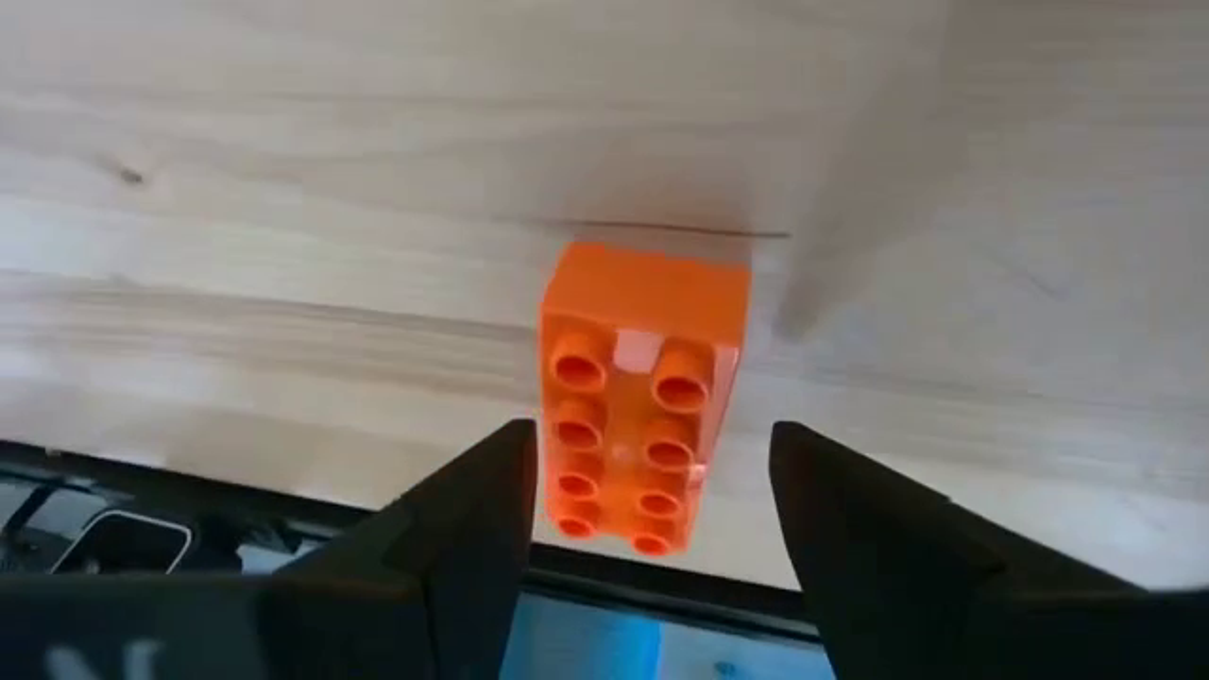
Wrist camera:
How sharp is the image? Somewhat soft and blurry.
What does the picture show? A dark two-fingered gripper is open around an orange toy brick on a light wooden surface.
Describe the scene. An orange toy brick with two rows of hollow studs stands on a pale wooden surface, between two dark gripper fingers. Along the bottom is a black edge, with a bright blue area and some unclear grey and black shapes beyond it.
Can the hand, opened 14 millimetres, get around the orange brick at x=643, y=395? no
